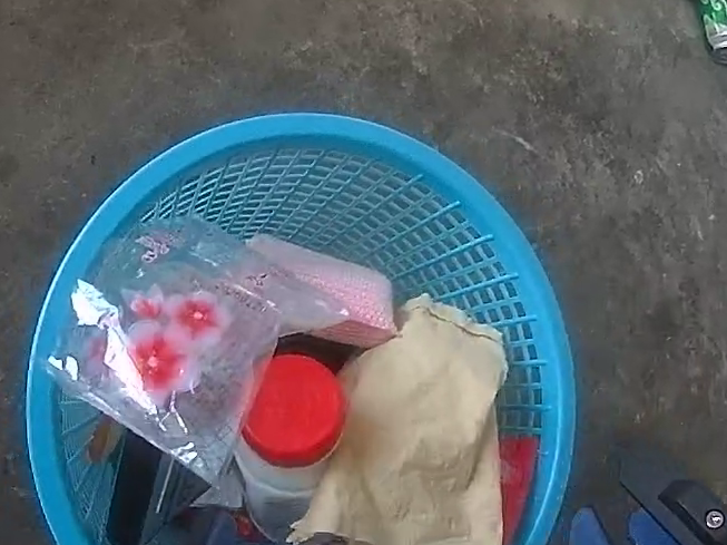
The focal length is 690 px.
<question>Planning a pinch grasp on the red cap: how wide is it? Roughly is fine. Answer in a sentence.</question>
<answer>To grasp the red cap, the gripper must open about 33 mm.</answer>
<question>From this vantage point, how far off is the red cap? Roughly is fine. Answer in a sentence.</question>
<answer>The z-distance from the camera to the red cap is 242 mm.</answer>
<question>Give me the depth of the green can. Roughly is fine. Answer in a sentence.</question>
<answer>From the viewpoint of this photo, the green can is 780 mm away.</answer>
